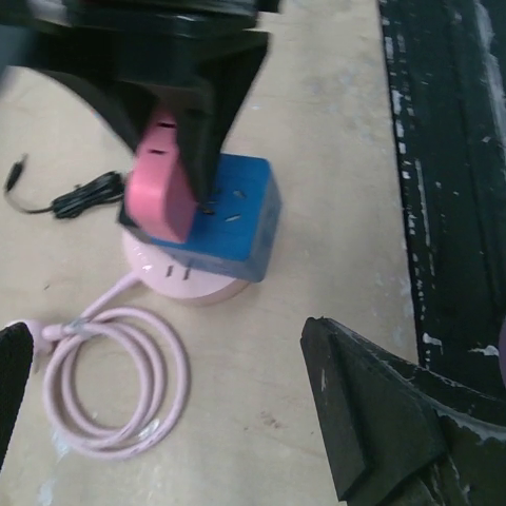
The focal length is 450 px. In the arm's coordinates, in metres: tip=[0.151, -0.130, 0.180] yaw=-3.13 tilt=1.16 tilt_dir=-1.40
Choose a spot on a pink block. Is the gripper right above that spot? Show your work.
Pink block: at (162, 205)
Going straight down, the gripper lands at: (269, 363)
Error right in the image ≈ -0.014 m
Error up in the image ≈ 0.055 m
Image right, in the arm's axes = (cos(yaw), sin(yaw)) = (cos(-3.13), sin(-3.13)) = (-1.000, -0.012)
Image up, in the arm's axes = (-sin(yaw), cos(yaw)) = (0.012, -1.000)
Move = error right * image right + error up * image up = -0.014 * (-1.000, -0.012) + 0.055 * (0.012, -1.000) = (0.015, -0.055) m
New position = tip + move = (0.151, -0.130) + (0.015, -0.055) = (0.166, -0.185) m
Distance to move = sqrt(0.015^2 + (-0.055)^2) = 0.057 m
Lined up (within 0.02 m)? 0.057 >= 0.02, so no
